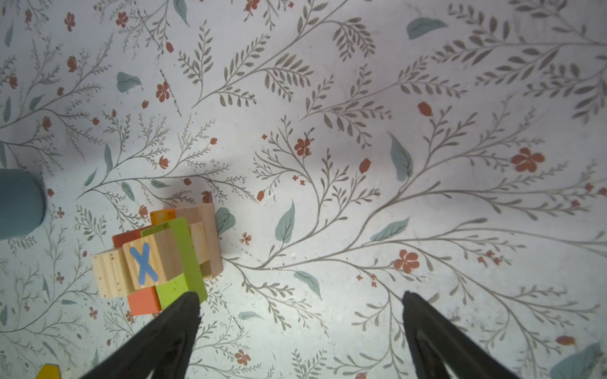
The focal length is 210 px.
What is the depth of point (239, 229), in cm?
18.3
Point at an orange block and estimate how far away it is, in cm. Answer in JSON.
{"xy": [144, 303], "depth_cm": 15.8}
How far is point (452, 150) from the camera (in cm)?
13.6
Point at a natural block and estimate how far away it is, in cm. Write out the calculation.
Location: (112, 275)
Opposite edges: (106, 251), (118, 296)
Apparent span = √((118 − 106)² + (296 − 251)²) = 47 px
True span ≈ 3.0 cm
Depth = focal length × true span ÷ apparent span = 210 × 3.0 ÷ 47 = 13.4 cm
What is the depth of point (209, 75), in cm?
18.1
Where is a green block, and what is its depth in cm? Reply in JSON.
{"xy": [186, 282], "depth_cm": 14.6}
